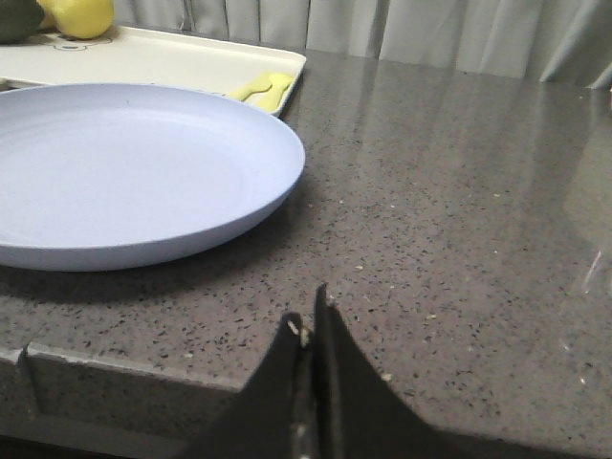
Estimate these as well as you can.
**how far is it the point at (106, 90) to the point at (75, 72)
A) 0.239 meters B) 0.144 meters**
B) 0.144 meters

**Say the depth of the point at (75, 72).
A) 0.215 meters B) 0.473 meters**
B) 0.473 meters

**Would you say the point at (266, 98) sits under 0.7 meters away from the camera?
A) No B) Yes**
B) Yes

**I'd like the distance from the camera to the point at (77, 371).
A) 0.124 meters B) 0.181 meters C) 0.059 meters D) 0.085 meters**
B) 0.181 meters

